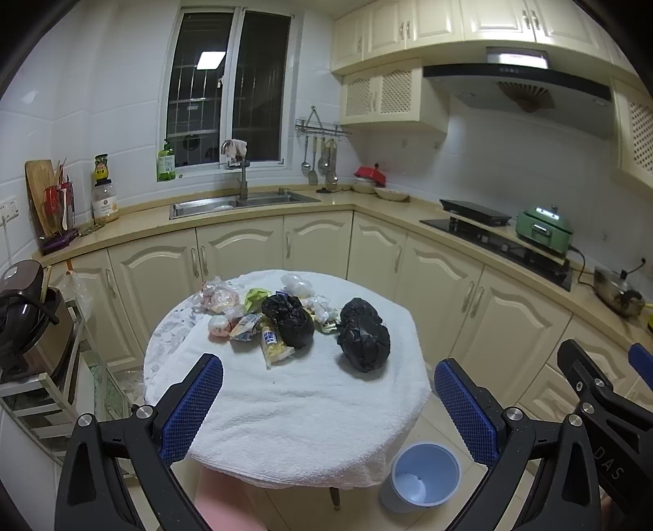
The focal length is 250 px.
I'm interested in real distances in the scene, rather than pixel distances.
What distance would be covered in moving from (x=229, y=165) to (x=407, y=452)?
155.2 cm

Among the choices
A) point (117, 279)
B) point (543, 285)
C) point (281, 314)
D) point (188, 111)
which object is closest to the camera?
point (281, 314)

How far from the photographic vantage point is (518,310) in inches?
27.86

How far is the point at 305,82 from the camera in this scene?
1.34 metres

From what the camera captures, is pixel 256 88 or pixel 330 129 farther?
pixel 330 129

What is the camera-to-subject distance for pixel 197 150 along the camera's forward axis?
1.32m

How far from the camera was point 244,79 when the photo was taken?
3.984 feet

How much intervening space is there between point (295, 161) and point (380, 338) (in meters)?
1.54

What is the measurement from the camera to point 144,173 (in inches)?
42.98

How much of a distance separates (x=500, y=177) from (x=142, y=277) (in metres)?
1.80

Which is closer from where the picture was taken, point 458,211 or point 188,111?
point 458,211

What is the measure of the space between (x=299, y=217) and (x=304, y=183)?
0.64m

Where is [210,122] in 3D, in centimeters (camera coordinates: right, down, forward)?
(-74.3, -104.8, 127.4)

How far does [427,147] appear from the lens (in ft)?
4.57

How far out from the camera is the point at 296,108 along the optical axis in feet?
4.64

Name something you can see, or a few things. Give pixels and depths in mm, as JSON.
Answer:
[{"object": "round table", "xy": [310, 441], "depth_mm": 296}, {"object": "yellow packet", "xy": [274, 347], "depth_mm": 420}]

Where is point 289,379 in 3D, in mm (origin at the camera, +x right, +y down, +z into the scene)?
(-59, 148, 388)

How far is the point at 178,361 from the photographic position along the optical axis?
1.289 ft
